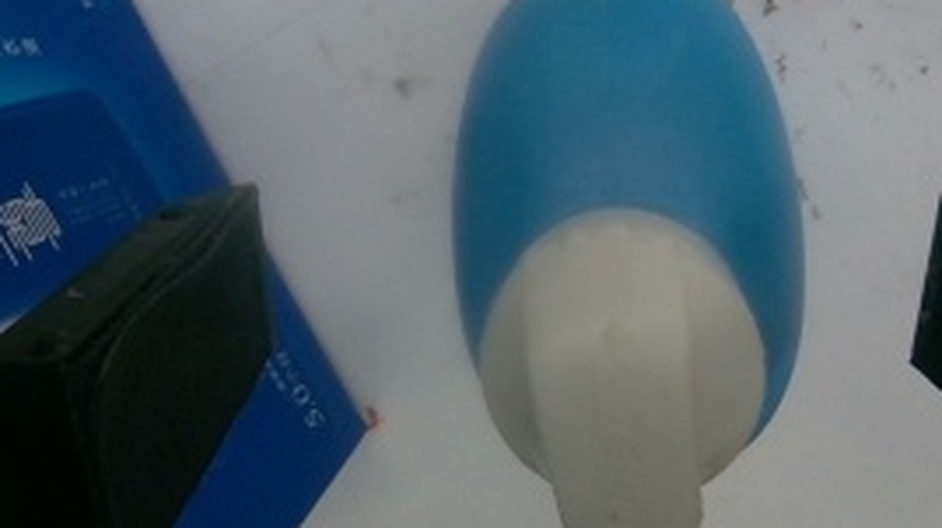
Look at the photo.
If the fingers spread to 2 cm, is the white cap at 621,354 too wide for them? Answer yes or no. yes
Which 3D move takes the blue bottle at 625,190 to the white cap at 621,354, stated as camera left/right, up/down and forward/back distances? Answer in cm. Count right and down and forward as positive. [-0.3, 1.7, -1.8]
